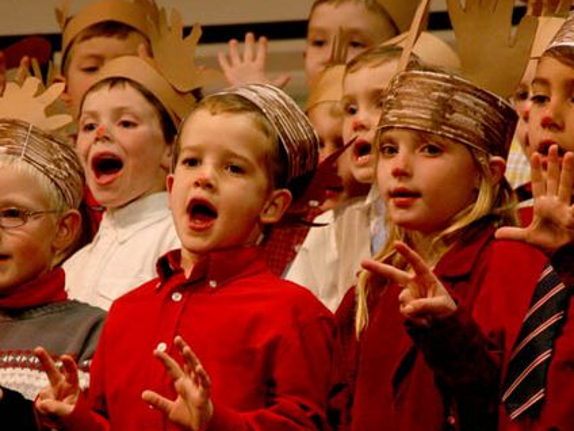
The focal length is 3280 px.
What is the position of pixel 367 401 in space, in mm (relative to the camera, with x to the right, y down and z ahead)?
(137, 316, 5580)

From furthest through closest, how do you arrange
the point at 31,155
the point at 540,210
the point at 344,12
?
the point at 344,12 > the point at 31,155 > the point at 540,210

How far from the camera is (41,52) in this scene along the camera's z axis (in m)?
9.07

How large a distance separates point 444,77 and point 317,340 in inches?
21.4

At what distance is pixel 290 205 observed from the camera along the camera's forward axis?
626cm

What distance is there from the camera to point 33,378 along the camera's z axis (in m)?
6.46

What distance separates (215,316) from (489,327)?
1.86 ft

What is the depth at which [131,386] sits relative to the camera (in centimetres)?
590

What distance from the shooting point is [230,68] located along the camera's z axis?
850 centimetres

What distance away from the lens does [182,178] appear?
6.08 m

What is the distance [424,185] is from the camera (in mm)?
5765

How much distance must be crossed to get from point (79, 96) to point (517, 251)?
3.57 metres

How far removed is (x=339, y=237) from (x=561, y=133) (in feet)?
5.60

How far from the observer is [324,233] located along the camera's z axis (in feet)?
23.7

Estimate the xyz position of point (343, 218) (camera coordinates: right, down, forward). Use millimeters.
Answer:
(124, 7, 7248)

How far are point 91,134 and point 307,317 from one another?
7.29 feet

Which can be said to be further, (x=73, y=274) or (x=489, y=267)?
(x=73, y=274)

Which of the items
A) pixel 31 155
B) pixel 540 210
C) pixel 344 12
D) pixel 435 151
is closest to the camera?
pixel 540 210

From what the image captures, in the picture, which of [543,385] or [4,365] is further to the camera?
[4,365]

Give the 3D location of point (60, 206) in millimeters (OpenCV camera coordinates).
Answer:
(-475, -18, 6866)

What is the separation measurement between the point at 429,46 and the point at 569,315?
1.49m

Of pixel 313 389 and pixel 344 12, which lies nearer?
pixel 313 389

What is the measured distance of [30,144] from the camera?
692cm
